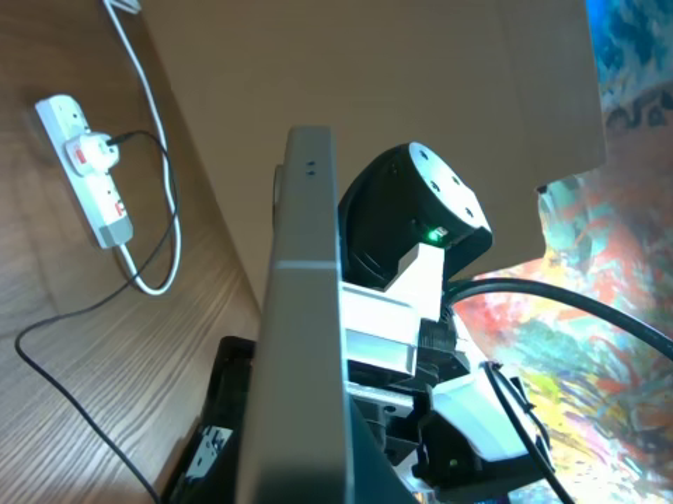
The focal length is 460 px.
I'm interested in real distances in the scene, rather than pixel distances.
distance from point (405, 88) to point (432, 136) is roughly 10.7 centimetres
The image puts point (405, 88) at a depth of 89.3 centimetres.
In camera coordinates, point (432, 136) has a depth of 92.2 centimetres.
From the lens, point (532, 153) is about 92.1 centimetres away.
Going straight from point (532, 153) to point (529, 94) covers 11.3 centimetres.
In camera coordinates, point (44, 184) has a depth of 52.2 centimetres.
